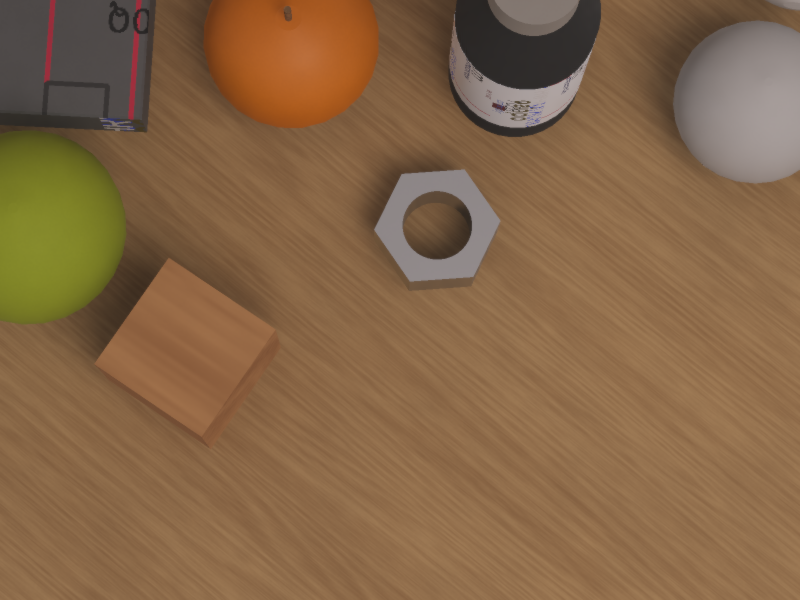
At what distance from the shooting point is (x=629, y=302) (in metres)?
0.819

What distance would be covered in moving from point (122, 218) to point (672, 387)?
20.3 centimetres

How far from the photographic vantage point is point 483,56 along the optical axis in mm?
747

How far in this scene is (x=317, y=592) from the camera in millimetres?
802

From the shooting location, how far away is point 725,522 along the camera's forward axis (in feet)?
2.648

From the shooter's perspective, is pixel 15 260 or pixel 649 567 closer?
pixel 15 260

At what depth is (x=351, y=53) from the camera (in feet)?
2.571

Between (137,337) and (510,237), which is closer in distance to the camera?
(137,337)

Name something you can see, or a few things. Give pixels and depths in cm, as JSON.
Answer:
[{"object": "nut", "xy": [452, 195], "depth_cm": 80.5}]

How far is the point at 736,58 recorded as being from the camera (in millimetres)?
779

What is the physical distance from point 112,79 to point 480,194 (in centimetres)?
13.6

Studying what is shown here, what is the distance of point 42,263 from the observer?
29.84 inches

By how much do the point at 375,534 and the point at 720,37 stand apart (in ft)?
0.691

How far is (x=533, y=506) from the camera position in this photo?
80.7 centimetres

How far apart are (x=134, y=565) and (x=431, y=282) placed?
0.472ft

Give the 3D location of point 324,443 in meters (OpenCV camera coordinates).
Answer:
(-0.027, 0.051, 0.810)

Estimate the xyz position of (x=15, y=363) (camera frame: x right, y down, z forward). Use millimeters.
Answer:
(-137, 23, 813)
